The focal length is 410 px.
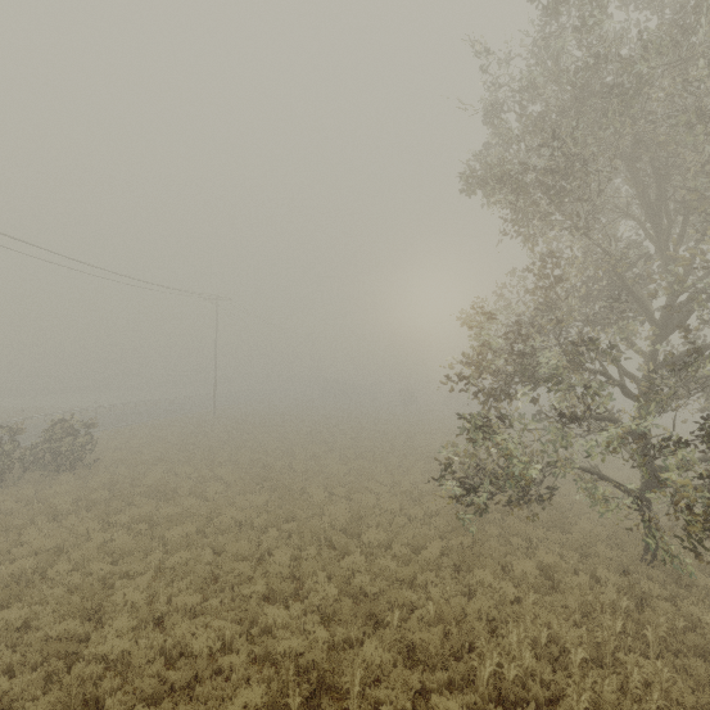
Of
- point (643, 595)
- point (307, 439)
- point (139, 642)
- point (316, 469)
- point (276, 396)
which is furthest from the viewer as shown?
point (276, 396)

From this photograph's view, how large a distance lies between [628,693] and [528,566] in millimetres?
4179

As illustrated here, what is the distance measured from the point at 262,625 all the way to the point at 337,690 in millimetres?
2105

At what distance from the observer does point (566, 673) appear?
21.1 feet

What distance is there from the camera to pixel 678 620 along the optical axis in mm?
7758

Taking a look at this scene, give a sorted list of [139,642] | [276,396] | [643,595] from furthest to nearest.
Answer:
1. [276,396]
2. [643,595]
3. [139,642]

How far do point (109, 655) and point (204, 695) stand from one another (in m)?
2.36

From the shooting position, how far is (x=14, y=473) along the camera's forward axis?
1857cm

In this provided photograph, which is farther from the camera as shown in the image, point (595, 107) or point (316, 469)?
point (316, 469)

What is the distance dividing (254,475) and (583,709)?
52.5ft

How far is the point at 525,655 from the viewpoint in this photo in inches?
266

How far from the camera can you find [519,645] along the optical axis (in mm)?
7065

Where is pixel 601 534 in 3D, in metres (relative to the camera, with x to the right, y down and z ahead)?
(7.75, 5.69, 12.34)

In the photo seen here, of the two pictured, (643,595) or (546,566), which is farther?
(546,566)

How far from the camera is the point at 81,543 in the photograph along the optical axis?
1152 cm

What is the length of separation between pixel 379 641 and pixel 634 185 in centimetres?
1270

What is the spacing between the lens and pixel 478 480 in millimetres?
11160

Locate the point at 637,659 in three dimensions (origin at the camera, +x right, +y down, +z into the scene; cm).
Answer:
(490, 530, 667)

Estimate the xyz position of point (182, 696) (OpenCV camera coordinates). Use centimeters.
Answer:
(-277, 554, 643)

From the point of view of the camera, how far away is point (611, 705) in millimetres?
5690

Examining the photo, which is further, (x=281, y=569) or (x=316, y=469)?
(x=316, y=469)

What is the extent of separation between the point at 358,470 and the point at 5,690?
15110mm
